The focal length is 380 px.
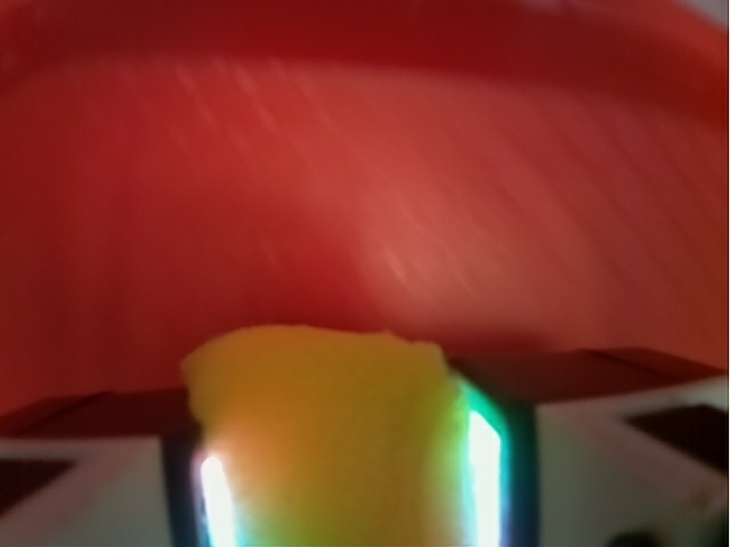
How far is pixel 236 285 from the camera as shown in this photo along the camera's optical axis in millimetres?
76

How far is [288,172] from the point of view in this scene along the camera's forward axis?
76mm

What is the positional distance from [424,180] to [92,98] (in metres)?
0.072

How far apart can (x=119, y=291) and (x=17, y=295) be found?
0.079 feet

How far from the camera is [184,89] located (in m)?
0.075

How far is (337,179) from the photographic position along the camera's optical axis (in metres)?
0.076

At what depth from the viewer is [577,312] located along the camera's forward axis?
7.9 centimetres

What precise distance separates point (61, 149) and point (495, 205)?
0.302ft

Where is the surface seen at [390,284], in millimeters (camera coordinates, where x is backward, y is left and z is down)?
(-77, -9, 1)

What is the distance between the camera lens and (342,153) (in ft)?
0.250

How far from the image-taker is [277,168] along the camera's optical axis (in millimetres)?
76

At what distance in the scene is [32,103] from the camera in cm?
7.4

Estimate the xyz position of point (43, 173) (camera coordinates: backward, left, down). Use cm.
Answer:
(-7.5, 6.4, -2.2)

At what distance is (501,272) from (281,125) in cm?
5.4

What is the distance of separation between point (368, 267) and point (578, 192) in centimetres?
4.8

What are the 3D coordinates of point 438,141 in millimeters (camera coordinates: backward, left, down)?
(-77, -19, -28)

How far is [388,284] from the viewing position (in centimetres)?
7.7

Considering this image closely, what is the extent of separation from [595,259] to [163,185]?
0.302 feet
